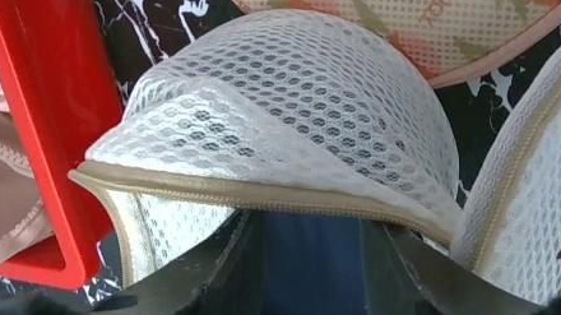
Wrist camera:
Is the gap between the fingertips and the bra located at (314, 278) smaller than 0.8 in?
No.
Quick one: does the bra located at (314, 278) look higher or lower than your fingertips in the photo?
Lower.
